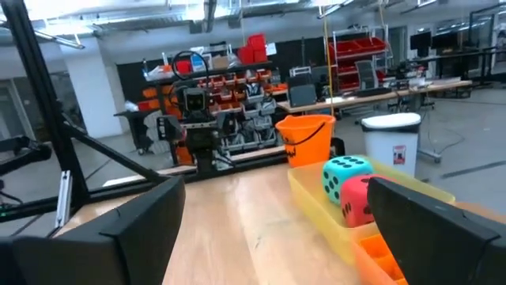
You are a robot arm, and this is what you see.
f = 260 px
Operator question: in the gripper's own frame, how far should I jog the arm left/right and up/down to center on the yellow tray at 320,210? right 0.096 m / down 0.190 m
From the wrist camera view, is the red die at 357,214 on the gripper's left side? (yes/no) no
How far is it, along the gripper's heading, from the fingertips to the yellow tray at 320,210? 0.252 m
